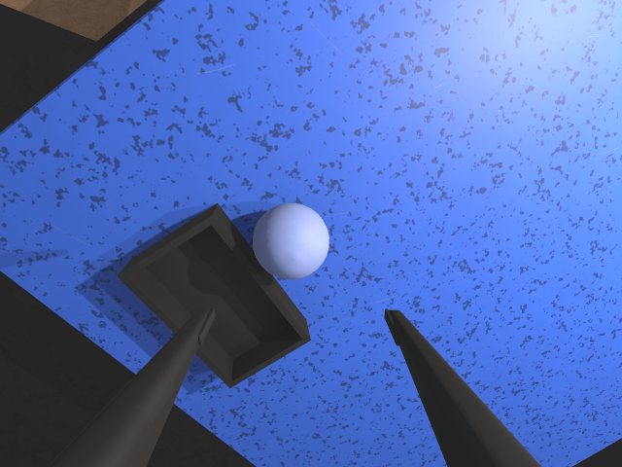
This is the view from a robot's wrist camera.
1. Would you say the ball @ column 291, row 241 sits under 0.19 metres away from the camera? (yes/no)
No
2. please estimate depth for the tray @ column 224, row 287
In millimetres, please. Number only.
333
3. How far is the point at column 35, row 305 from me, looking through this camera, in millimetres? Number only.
1263
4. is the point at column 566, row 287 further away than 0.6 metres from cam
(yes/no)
No
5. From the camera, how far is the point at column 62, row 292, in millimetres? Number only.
313
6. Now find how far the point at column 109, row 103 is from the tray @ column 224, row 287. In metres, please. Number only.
0.185
